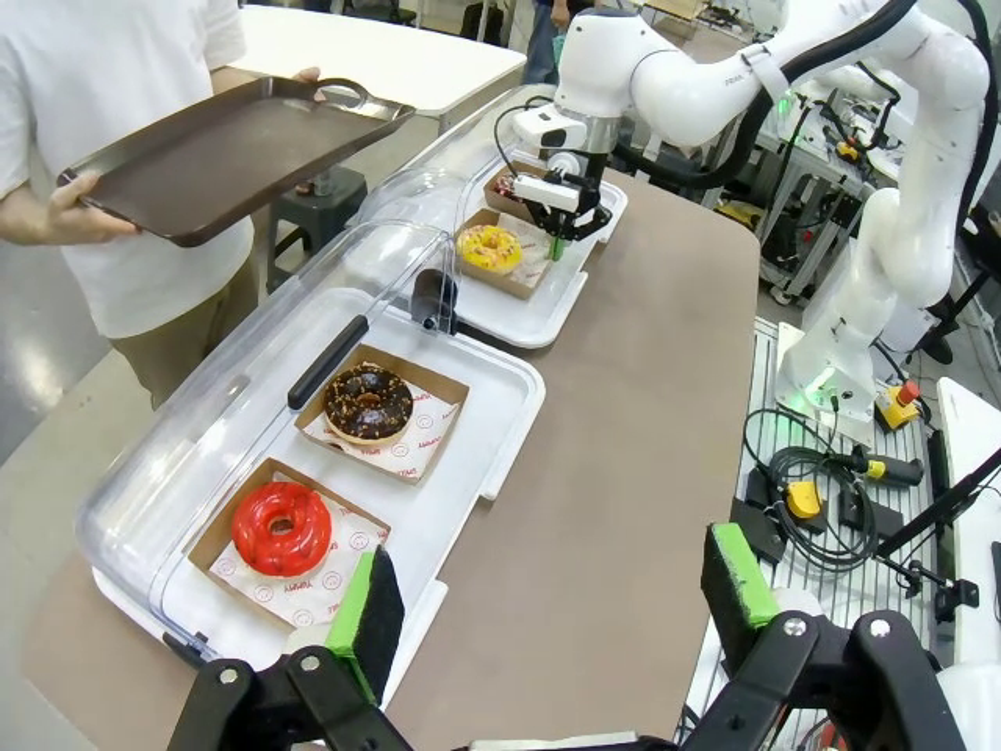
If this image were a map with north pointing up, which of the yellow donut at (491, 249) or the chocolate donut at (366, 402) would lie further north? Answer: the yellow donut
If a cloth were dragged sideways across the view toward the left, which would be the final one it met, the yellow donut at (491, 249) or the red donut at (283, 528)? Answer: the red donut
